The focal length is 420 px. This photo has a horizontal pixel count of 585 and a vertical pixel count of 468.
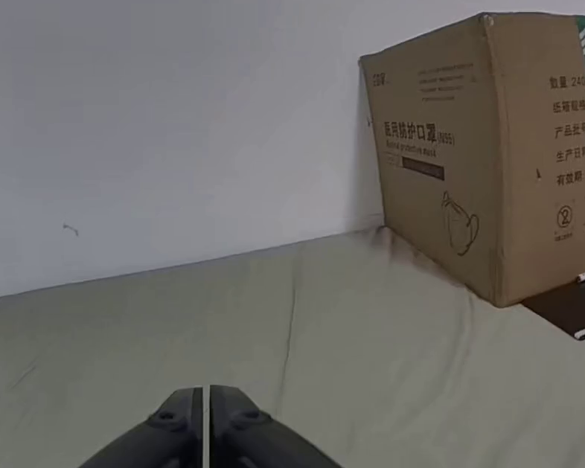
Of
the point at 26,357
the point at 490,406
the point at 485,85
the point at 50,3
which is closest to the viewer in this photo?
the point at 490,406

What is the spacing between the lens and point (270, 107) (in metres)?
1.144

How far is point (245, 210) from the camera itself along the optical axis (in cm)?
120.5

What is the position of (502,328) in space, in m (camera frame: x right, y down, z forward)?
(0.355, 0.155, 0.651)

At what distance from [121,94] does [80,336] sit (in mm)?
664

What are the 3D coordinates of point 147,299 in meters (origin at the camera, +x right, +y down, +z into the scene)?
(-0.344, 0.161, 0.967)

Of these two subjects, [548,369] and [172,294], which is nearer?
[548,369]

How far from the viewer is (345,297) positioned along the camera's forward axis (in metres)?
0.848

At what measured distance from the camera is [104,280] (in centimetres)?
113.1

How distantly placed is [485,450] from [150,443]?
0.472 m

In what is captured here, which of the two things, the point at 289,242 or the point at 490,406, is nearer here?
the point at 490,406

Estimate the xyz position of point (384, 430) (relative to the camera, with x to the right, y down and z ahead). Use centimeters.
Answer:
(12.1, 23.8, 48.3)

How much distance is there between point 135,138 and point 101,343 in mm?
593

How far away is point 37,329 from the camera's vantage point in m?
0.859

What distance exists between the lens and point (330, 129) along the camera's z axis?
1.191 m

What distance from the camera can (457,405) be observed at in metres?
0.502

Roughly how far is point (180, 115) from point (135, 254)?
0.428m

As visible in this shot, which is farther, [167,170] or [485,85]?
[167,170]

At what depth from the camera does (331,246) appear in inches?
45.92

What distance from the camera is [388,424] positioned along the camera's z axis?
1.614 feet

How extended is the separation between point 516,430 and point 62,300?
3.514 feet

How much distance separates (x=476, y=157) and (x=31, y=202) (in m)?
1.156

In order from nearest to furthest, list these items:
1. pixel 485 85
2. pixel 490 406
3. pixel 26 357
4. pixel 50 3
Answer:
pixel 490 406, pixel 485 85, pixel 26 357, pixel 50 3
